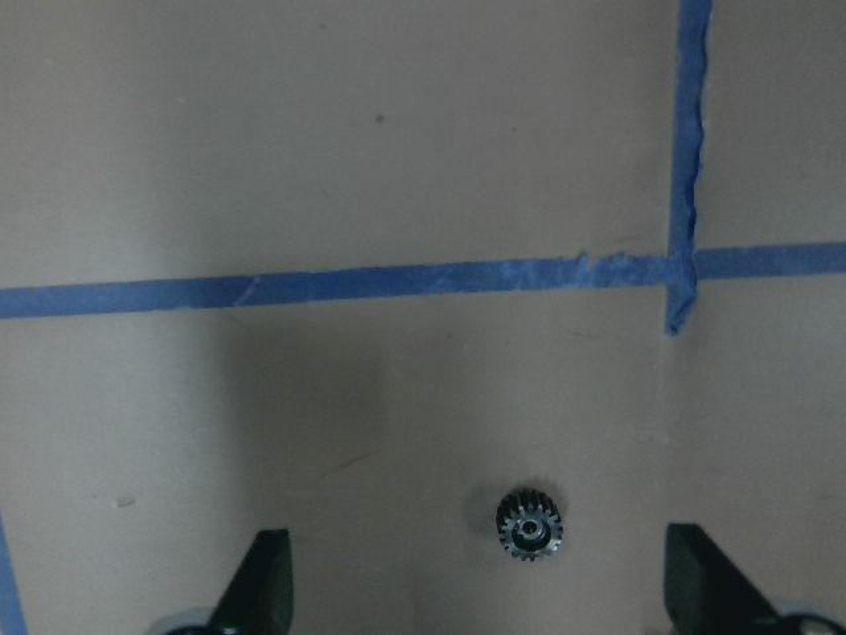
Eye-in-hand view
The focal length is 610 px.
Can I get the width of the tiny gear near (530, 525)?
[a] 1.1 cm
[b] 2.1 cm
[b] 2.1 cm
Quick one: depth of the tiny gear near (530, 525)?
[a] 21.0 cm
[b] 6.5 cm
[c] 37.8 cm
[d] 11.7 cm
[a] 21.0 cm
